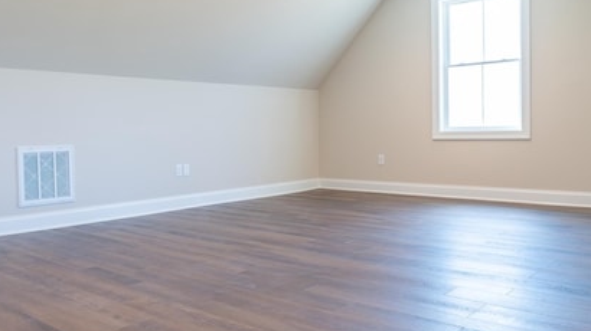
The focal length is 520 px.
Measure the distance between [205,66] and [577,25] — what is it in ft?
12.3

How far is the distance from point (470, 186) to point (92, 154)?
4.04m

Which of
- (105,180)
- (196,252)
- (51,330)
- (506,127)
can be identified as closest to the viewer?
(51,330)

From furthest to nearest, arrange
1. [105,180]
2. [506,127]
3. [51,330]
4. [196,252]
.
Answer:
[506,127] → [105,180] → [196,252] → [51,330]

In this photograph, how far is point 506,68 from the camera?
229 inches

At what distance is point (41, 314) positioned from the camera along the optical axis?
90.1 inches

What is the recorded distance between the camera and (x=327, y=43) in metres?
6.44

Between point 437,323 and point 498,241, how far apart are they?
1787mm

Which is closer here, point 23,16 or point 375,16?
point 23,16

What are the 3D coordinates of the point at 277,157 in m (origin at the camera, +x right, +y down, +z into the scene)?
(-0.24, -0.10, 6.69)

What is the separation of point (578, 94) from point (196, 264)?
423 centimetres

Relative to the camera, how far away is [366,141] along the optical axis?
678 cm

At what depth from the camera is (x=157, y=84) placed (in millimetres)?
5272

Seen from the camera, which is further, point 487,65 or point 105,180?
point 487,65

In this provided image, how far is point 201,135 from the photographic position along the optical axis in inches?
225

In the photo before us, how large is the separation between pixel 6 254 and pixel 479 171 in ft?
15.5

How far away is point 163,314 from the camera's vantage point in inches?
90.8

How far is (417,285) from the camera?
273 centimetres

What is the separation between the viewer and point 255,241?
3842 millimetres

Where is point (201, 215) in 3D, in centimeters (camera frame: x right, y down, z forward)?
(-92, 48, 504)

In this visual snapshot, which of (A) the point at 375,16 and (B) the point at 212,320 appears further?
(A) the point at 375,16

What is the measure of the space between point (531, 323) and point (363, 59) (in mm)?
4901

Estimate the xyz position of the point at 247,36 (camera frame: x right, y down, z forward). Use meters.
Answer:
(-0.51, -1.36, 5.44)
